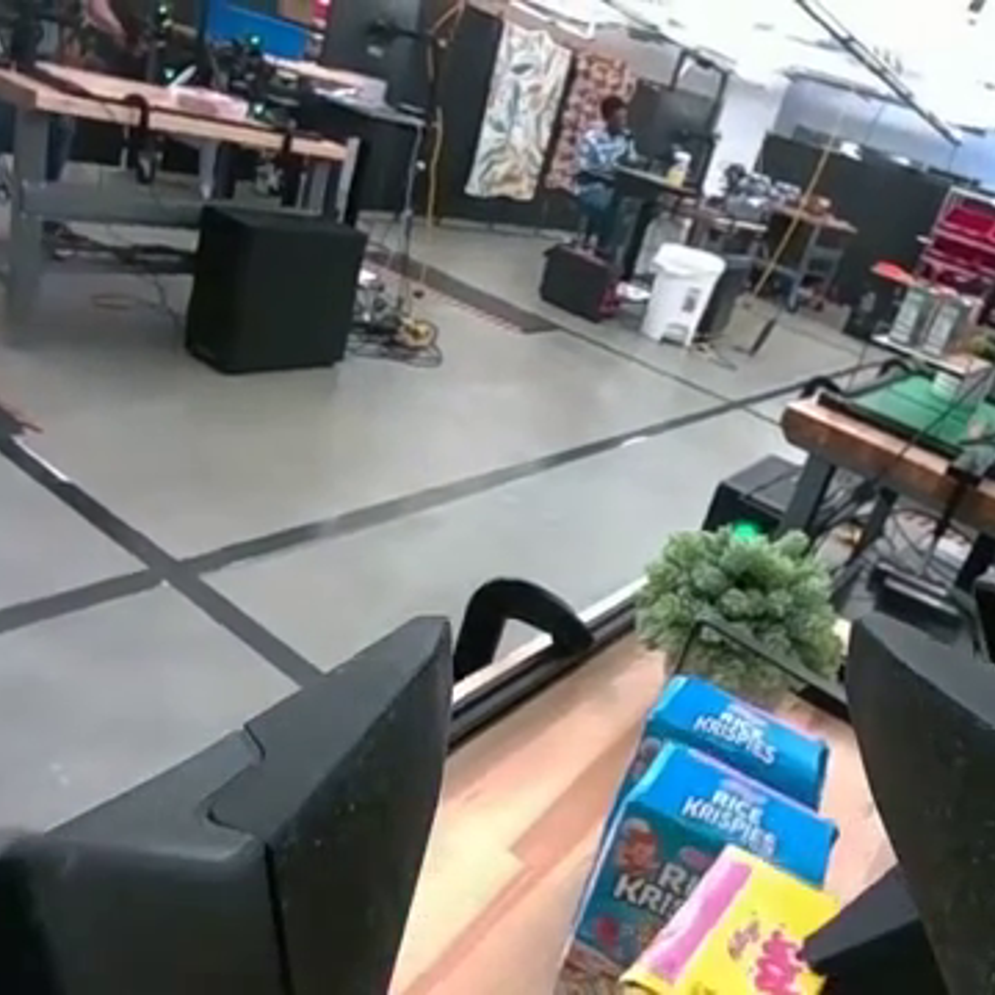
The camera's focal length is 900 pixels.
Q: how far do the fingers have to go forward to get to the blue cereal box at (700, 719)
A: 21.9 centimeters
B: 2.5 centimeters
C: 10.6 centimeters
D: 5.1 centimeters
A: A: 21.9 centimeters
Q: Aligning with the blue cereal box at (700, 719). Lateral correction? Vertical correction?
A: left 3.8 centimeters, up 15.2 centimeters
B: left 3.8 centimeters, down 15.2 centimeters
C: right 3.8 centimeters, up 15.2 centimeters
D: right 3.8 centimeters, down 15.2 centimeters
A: D: right 3.8 centimeters, down 15.2 centimeters
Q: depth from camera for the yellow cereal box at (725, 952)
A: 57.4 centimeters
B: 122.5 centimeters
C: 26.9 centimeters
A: C: 26.9 centimeters
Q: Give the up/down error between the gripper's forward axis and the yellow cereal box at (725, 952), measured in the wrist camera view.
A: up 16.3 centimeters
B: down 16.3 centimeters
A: B: down 16.3 centimeters
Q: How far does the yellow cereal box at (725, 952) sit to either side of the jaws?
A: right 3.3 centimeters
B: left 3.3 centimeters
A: A: right 3.3 centimeters
